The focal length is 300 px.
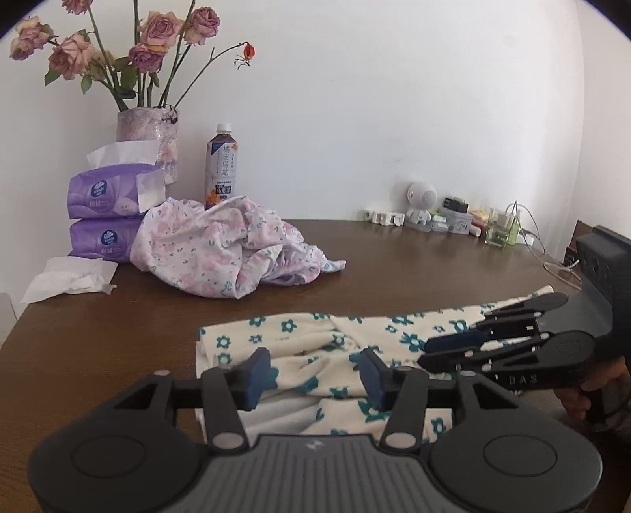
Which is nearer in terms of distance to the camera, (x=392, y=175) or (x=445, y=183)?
(x=392, y=175)

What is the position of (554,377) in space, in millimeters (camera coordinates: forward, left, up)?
(133, -152, -58)

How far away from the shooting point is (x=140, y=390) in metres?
0.076

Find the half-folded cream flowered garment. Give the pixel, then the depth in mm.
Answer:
[316, 336], 253 mm

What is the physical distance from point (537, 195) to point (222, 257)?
1.405 m

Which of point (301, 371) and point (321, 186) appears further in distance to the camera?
point (321, 186)

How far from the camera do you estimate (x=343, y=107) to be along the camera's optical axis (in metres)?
0.611

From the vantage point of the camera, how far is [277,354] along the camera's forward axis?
0.235 metres

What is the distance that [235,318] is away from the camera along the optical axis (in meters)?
0.301

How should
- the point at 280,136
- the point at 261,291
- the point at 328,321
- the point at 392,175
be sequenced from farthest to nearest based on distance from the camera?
the point at 392,175
the point at 280,136
the point at 261,291
the point at 328,321

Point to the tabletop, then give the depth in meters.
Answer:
(118, 336), 0.242 meters

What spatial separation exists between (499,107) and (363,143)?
61.7cm

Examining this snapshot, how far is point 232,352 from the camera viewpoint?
0.752 feet

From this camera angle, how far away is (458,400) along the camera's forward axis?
7.7 cm

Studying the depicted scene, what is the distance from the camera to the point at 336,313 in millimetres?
337

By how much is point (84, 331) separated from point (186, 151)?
443 mm

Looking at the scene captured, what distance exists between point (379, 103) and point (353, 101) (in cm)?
7.4

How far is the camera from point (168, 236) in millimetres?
357

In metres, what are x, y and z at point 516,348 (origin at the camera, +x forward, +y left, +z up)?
(0.172, -0.145, -0.045)
